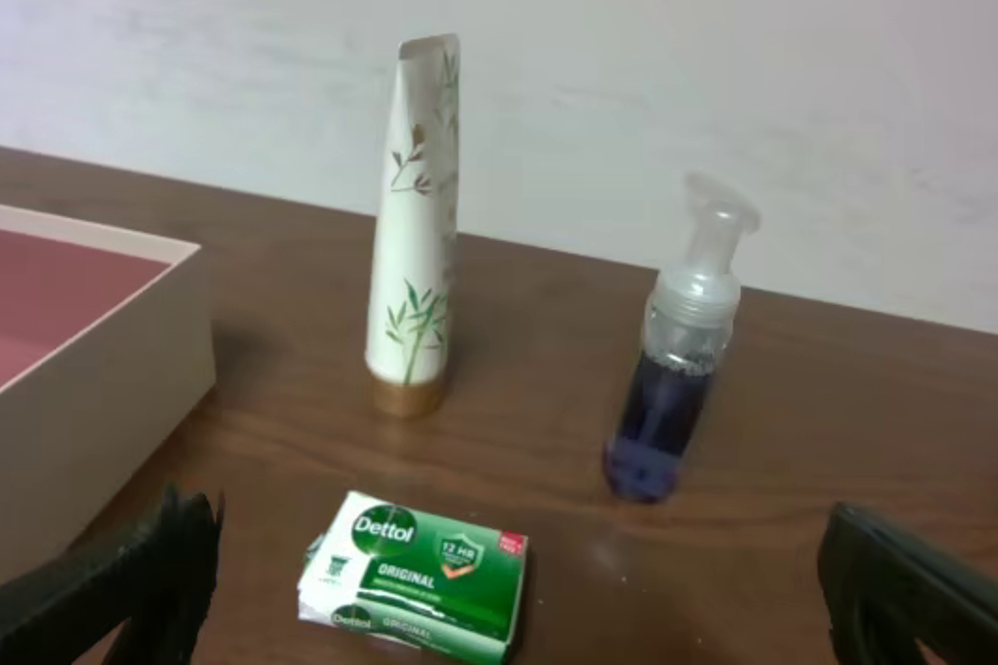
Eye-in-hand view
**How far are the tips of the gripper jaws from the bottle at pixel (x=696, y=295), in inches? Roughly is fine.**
8 in.

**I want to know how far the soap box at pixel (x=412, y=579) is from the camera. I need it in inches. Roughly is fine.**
10 in.

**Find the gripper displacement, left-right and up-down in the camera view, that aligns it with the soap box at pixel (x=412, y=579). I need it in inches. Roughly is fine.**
2 in to the left, 5 in down.

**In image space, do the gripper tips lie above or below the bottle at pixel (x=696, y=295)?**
Below.

